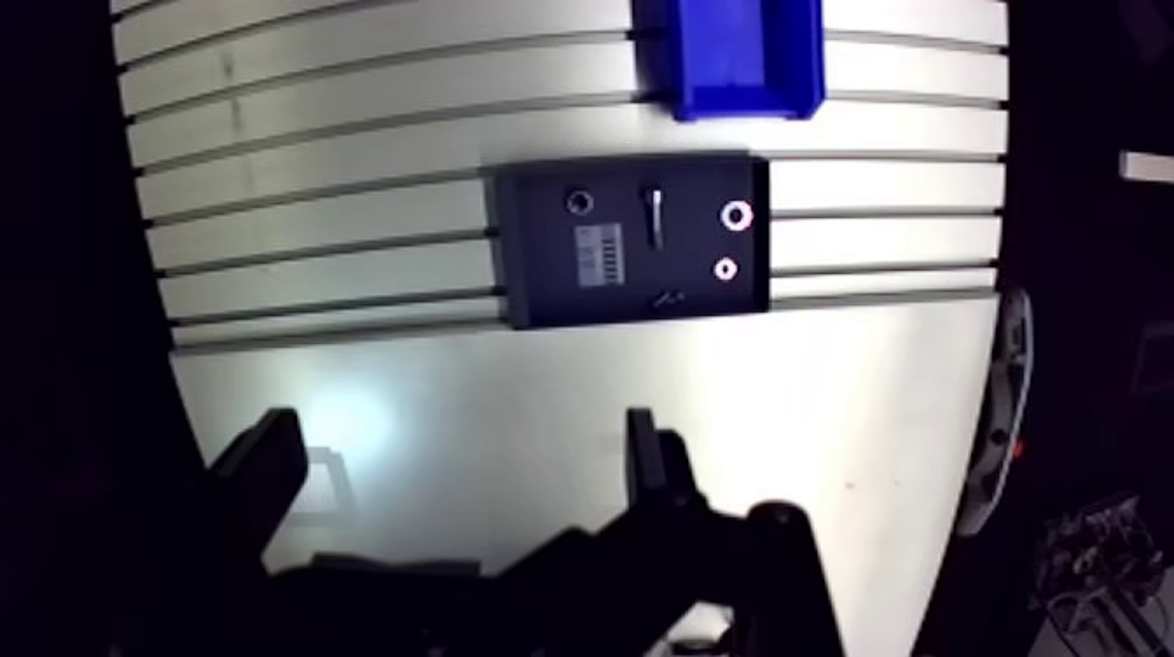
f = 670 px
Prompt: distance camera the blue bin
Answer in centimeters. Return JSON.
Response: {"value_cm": 47.3}

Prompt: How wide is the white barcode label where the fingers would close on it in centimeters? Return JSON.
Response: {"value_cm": 3.6}

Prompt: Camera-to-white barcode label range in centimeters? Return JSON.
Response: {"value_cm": 52.9}

